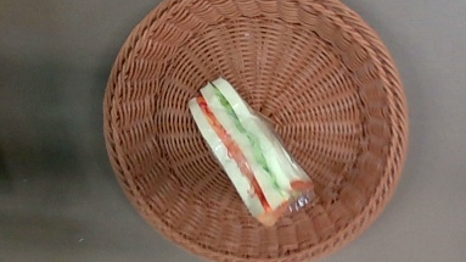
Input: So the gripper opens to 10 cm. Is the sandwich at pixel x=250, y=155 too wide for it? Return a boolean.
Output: False
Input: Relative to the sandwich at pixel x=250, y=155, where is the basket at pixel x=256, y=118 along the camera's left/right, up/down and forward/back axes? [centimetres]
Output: Right by 0.4 cm, then up by 3.4 cm, then forward by 2.3 cm
